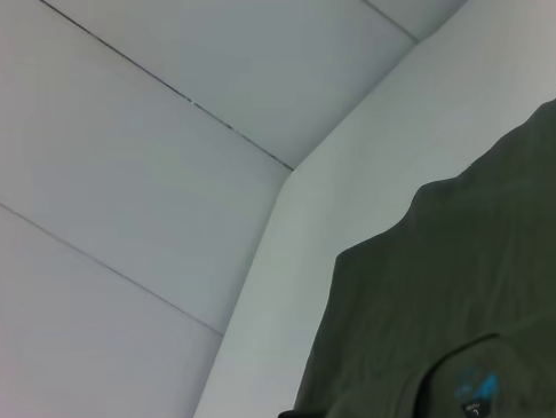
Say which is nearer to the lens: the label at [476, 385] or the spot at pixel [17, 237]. the label at [476, 385]
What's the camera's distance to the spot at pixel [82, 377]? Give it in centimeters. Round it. roughly 98 centimeters
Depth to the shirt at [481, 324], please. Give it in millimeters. roughly 503 millimeters
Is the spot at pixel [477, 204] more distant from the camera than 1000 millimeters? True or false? false
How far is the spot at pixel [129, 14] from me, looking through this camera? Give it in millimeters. roughly 1179 millimeters
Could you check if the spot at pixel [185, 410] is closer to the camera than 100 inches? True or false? true
